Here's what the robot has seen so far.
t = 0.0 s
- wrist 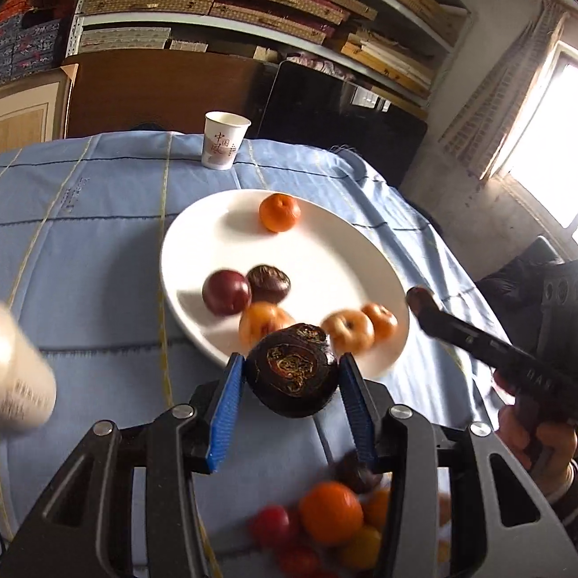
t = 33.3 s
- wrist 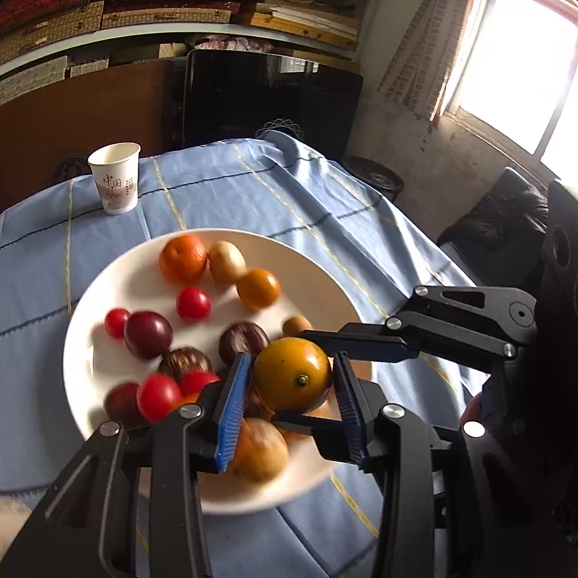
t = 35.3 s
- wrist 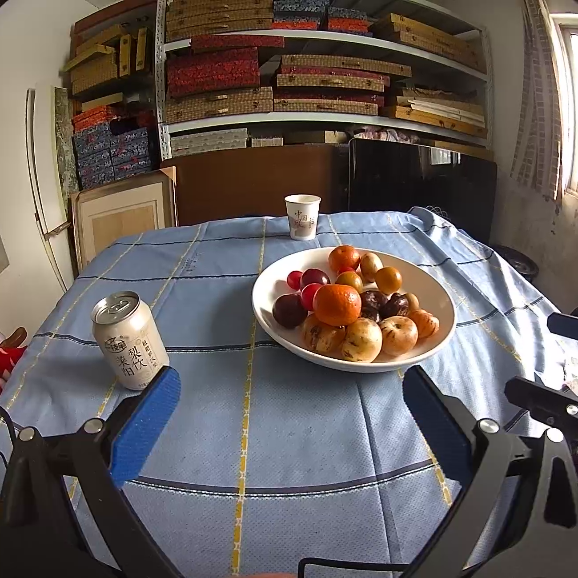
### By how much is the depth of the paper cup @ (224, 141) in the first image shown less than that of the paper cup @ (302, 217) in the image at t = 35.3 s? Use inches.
6.7

